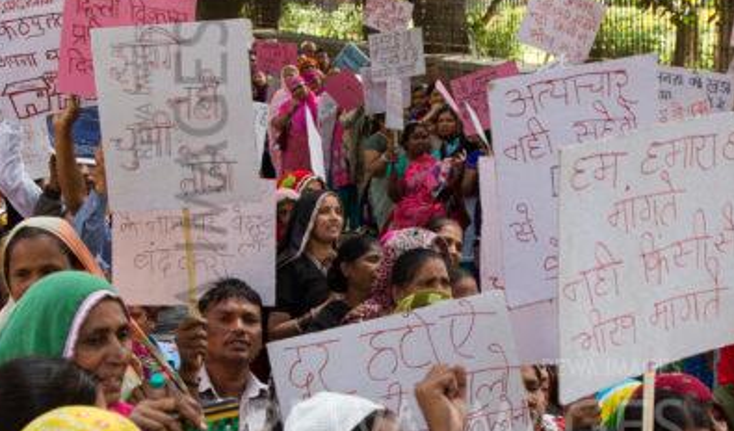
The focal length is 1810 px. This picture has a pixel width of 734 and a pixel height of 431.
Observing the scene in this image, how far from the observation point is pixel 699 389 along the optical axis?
4628 mm

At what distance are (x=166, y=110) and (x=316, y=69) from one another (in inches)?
412

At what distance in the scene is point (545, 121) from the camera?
18.5ft

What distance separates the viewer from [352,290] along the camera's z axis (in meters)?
7.41

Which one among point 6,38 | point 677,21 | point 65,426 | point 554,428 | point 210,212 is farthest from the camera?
point 677,21

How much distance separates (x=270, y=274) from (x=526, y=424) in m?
1.86

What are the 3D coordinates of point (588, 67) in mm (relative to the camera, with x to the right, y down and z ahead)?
(705, -471, 5754)

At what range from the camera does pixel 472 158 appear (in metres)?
11.5

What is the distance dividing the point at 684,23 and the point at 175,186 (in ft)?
44.6

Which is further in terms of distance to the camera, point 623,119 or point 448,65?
point 448,65

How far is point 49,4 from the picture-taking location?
8.31 meters

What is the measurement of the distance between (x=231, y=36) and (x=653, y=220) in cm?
239

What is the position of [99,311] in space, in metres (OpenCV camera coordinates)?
(-0.64, 0.23, 4.35)

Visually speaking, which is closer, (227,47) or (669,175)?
(669,175)

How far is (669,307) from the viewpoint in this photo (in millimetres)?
4271

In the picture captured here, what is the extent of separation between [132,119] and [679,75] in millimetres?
3433

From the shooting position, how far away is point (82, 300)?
14.2 feet

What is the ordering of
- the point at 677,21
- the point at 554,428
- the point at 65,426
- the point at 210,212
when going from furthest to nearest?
the point at 677,21, the point at 210,212, the point at 554,428, the point at 65,426

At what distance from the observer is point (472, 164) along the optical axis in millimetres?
11290

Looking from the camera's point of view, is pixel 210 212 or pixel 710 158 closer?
pixel 710 158

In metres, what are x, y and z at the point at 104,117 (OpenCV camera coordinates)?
(-0.89, -0.33, 6.18)

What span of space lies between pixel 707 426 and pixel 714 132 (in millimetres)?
722

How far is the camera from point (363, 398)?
4.25 m
